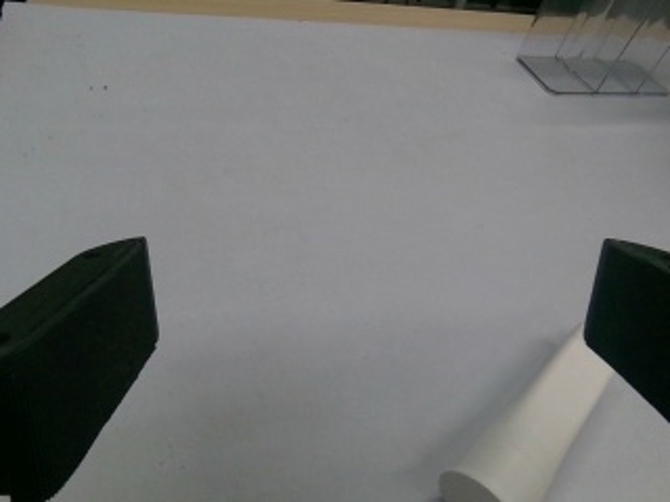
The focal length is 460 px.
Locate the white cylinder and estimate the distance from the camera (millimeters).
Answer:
(537, 429), 146 millimeters

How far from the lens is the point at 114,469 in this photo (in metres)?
0.141

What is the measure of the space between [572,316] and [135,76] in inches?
10.91

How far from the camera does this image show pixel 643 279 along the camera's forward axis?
83 millimetres

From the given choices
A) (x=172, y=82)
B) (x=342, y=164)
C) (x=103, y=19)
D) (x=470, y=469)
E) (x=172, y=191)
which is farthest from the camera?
(x=103, y=19)

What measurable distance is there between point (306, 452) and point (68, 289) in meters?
0.109

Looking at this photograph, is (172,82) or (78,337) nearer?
(78,337)

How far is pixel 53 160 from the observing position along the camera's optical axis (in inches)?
8.68

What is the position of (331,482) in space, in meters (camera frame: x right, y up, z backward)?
(-0.001, -0.076, -0.148)

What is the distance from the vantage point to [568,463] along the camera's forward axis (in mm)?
163

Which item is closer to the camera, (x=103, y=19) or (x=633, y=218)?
(x=633, y=218)

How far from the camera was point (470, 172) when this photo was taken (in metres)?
0.268

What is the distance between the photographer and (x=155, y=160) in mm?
232

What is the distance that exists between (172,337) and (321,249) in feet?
0.247

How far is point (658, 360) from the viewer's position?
8.1 centimetres

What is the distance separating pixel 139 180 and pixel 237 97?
0.091 metres

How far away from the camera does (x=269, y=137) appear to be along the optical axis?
0.259 m

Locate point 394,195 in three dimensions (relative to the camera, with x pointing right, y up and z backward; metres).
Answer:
(0.032, 0.030, -0.244)
